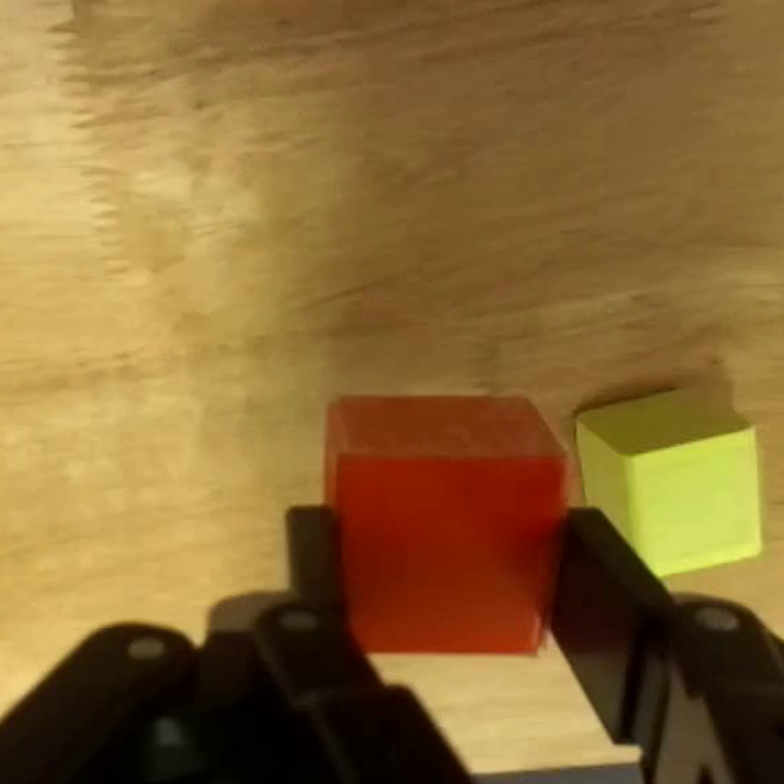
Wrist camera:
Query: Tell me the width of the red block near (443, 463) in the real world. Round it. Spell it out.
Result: four centimetres
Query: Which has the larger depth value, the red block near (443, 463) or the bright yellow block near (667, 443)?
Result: the bright yellow block
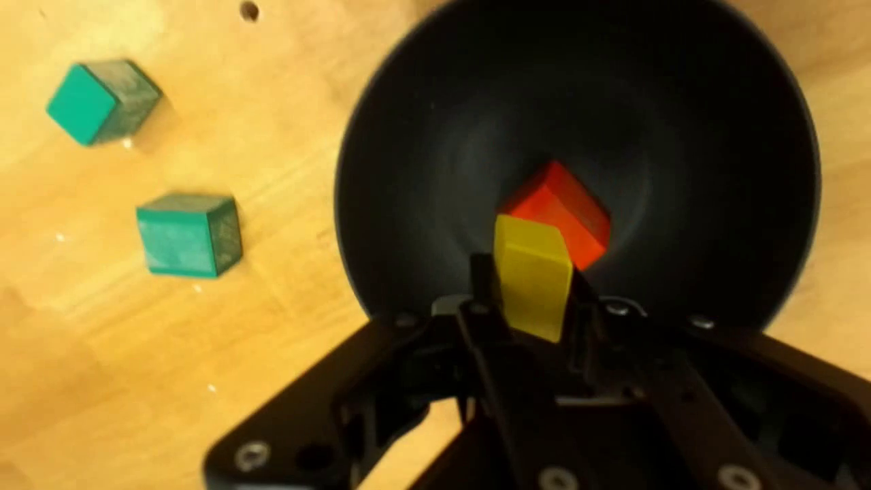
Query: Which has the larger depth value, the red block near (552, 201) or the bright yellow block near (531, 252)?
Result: the red block
